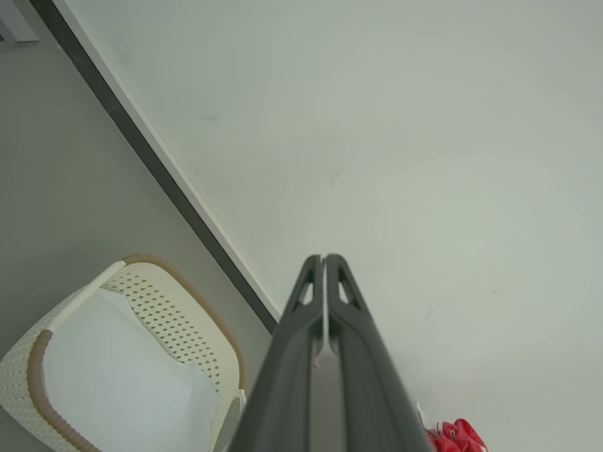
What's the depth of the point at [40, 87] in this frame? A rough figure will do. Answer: 54 cm
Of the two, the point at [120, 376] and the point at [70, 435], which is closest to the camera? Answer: the point at [70, 435]
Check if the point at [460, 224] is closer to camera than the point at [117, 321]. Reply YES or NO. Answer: NO
